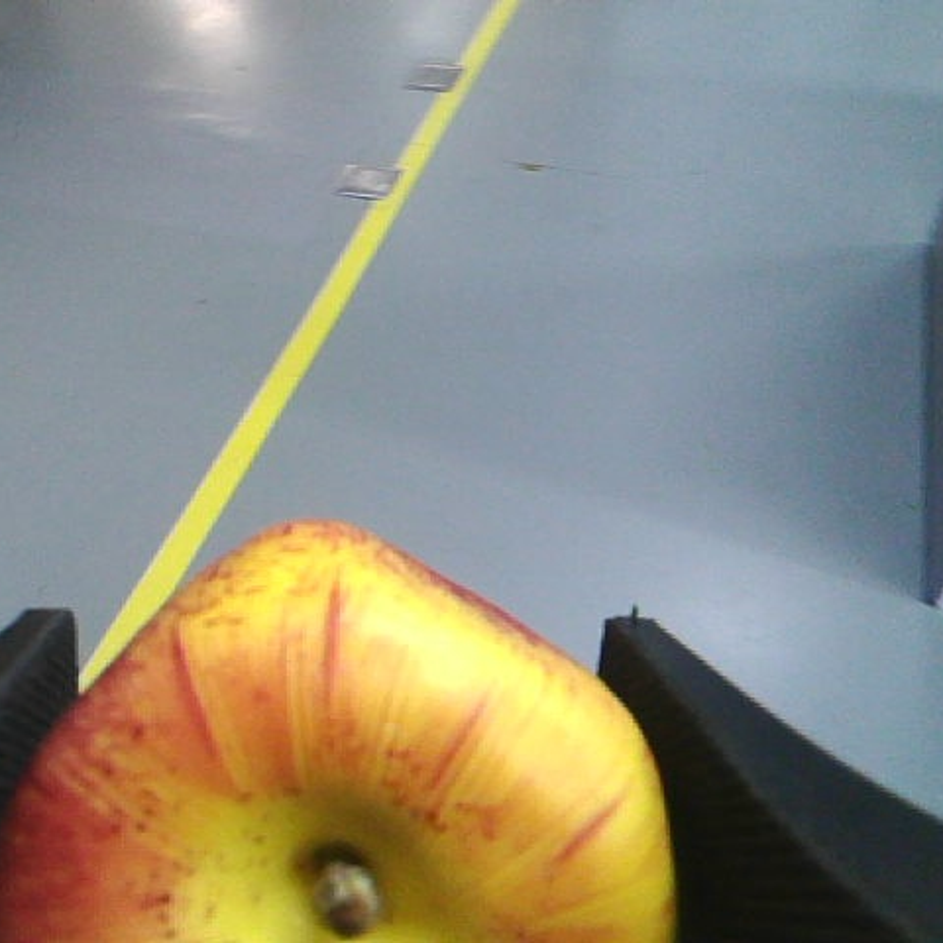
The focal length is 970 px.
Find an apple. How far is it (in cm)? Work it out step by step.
Location: (331, 747)
Edge pixels: (52, 731), (639, 731)
Size in the image = 639 - 52 = 587 px
Actual size ≈ 5.8 cm
Depth = focal length · actual size / size in the image = 970 · 5.8 / 587 = 9.6 cm
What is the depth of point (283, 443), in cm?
160.5
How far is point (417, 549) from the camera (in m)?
1.430
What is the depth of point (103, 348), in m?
1.815
